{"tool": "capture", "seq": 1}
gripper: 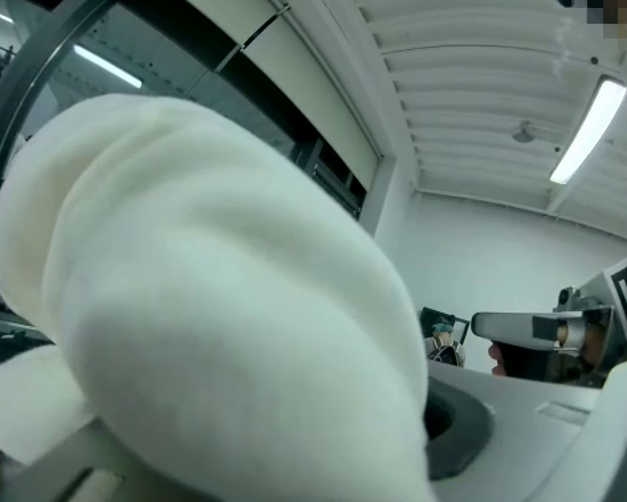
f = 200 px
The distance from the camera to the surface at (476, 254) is 2.12 m.
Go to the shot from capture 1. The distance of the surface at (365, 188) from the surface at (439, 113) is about 1.10 m.
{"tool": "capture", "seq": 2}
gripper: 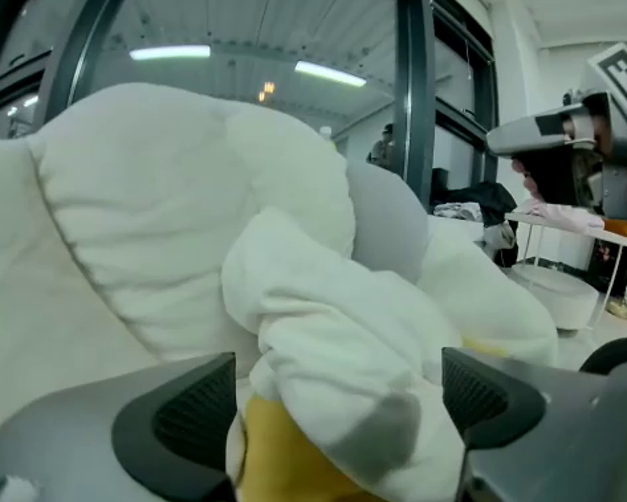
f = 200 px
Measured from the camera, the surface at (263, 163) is 0.26 m away.
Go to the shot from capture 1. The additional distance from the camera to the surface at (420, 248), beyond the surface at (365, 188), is 0.54 m.
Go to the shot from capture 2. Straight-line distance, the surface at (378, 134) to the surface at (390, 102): 0.76 m.
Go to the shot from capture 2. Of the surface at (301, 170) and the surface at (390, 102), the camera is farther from the surface at (390, 102).
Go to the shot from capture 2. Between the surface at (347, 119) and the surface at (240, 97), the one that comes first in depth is the surface at (240, 97).
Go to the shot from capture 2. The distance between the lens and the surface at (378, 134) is 4.09 m.
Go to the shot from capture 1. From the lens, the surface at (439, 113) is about 1.51 m away.
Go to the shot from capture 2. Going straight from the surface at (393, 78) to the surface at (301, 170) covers 4.22 m.
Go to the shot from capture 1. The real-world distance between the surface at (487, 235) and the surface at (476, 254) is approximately 0.32 m.
